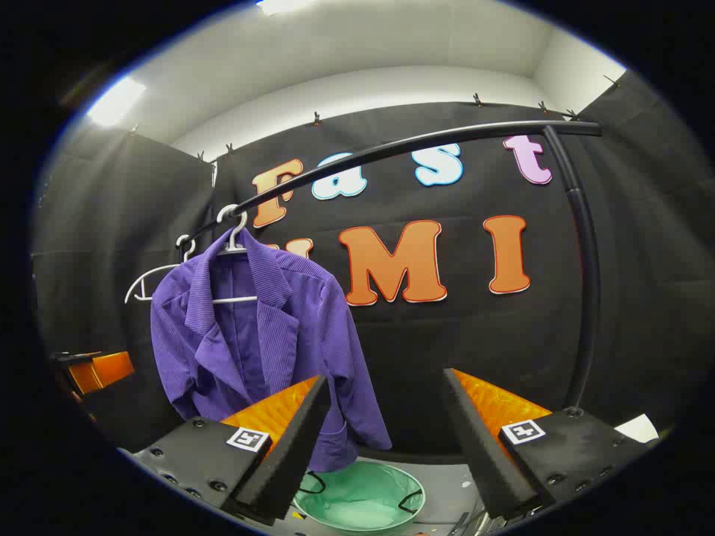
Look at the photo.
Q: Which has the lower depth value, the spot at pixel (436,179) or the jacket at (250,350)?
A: The jacket at (250,350)
